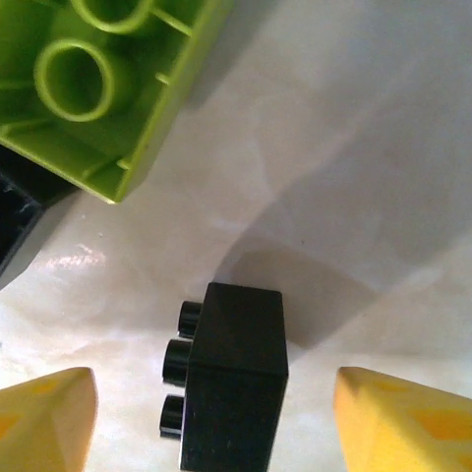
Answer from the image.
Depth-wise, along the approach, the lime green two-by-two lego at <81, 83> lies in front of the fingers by 1.5 cm.
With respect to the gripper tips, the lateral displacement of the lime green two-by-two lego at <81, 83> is 2.7 cm left.
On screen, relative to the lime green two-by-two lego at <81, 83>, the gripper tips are lower.
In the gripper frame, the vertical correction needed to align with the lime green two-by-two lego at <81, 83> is 6.7 cm up.
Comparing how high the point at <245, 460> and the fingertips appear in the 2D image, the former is lower.
